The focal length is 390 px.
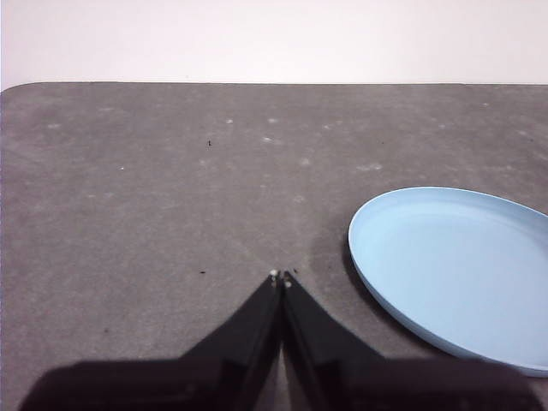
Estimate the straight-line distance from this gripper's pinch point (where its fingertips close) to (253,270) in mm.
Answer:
181

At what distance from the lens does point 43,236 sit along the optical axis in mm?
330

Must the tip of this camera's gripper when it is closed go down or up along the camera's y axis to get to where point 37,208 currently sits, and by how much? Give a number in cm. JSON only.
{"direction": "up", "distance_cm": 2.5}

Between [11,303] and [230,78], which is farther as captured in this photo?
[230,78]

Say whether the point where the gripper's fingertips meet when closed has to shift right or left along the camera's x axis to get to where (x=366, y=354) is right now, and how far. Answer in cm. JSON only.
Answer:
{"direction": "right", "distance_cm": 1.8}

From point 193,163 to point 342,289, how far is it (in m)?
0.250

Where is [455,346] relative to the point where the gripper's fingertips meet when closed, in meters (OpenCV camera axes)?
(0.102, 0.054, 0.094)

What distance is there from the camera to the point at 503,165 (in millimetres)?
499

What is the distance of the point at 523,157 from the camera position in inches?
20.68

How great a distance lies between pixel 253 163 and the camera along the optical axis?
0.470m

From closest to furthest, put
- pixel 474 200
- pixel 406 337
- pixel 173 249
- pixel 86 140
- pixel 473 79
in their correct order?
pixel 406 337 < pixel 173 249 < pixel 474 200 < pixel 86 140 < pixel 473 79

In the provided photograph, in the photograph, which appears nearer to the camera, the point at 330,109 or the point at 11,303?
the point at 11,303

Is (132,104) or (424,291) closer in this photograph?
(424,291)

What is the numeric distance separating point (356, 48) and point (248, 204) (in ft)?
1.617

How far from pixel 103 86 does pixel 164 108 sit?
0.529 ft

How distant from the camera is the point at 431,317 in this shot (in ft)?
0.898

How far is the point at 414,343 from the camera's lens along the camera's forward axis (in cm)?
25.8

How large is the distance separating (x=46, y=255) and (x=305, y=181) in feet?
0.844

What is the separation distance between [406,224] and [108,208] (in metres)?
0.281

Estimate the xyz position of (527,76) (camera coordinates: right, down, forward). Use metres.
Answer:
(0.526, -0.276, 0.829)

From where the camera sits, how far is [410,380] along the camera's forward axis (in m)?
0.053

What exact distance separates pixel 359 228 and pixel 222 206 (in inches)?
5.43

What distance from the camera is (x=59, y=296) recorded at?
276 mm

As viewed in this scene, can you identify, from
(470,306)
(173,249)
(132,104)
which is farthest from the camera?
(132,104)

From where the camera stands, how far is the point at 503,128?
2.009ft

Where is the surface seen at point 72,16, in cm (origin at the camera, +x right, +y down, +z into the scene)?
(-34.6, -31.6, 64.9)

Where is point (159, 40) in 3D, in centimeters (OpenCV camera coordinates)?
(-21.3, -29.2, 68.7)
